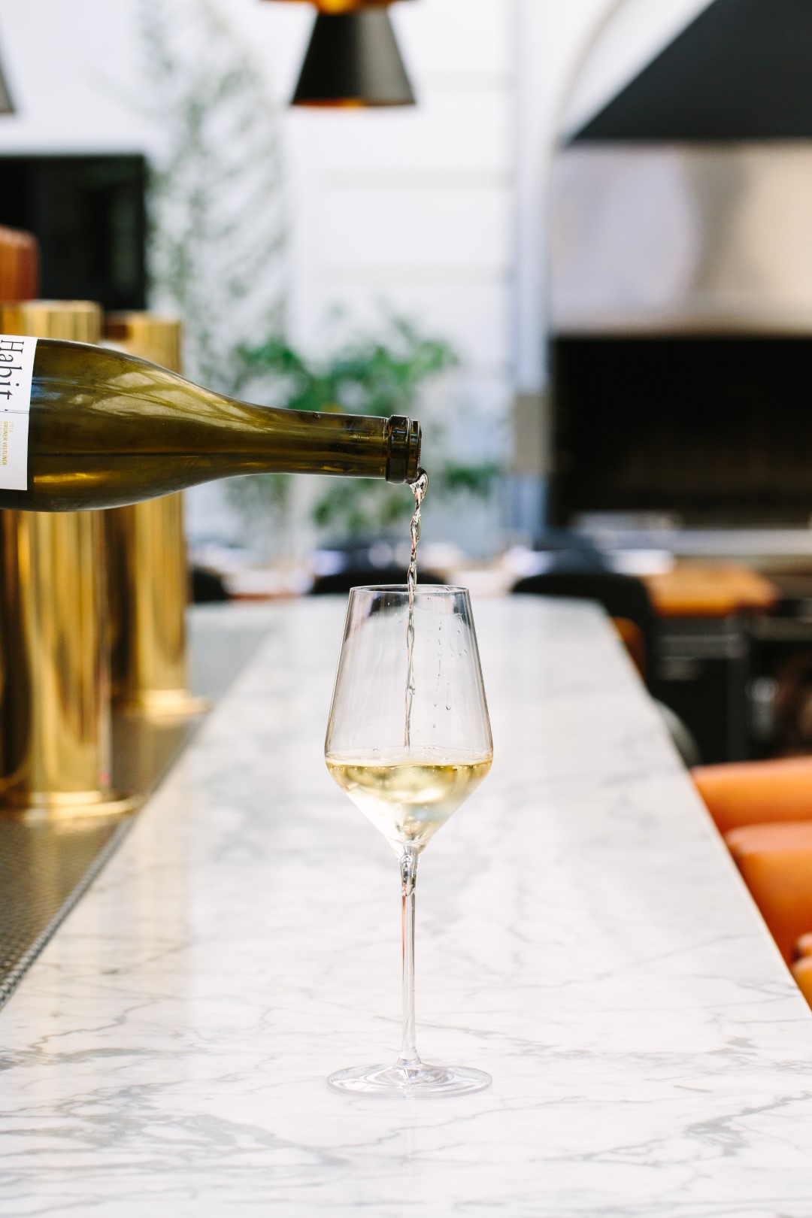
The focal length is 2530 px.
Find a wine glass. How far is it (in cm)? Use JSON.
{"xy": [409, 764], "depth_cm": 112.1}
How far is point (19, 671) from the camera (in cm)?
151.8
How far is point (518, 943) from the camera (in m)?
1.252
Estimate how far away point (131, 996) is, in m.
1.186
